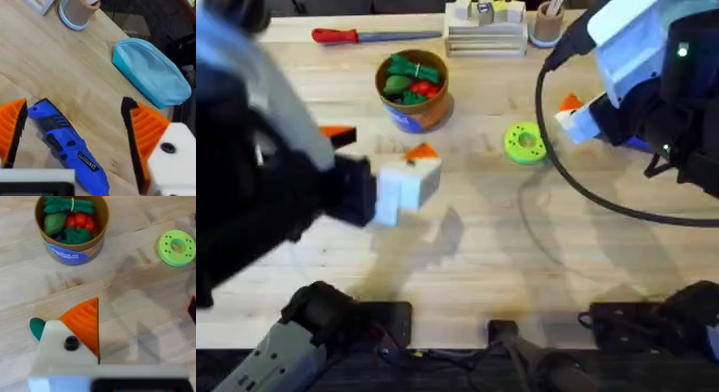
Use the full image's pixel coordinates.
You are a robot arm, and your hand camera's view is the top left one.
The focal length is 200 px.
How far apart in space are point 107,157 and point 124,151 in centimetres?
5.3

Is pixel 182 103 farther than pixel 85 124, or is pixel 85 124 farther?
pixel 182 103

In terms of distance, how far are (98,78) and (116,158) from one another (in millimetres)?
178

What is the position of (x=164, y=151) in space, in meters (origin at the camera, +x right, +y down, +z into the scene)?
(0.039, 0.032, 0.128)

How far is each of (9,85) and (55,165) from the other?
15.9 centimetres

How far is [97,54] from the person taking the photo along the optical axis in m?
0.476

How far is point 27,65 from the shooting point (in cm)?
35.0

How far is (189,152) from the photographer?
0.417ft

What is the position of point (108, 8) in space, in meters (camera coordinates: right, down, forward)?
(0.101, -0.886, 1.986)

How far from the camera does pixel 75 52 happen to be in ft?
1.423

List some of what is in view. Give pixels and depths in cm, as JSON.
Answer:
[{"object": "screwdriver", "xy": [67, 143], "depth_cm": 32.6}]

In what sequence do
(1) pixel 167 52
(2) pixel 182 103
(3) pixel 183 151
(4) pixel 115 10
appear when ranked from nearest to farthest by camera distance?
(3) pixel 183 151 → (2) pixel 182 103 → (4) pixel 115 10 → (1) pixel 167 52

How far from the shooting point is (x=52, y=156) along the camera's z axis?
341mm

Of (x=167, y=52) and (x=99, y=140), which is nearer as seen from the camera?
(x=99, y=140)

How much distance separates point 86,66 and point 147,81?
0.165 m

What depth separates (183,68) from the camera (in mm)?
2483

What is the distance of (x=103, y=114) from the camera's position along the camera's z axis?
1.453 feet

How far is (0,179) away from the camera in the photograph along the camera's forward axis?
0.093 m
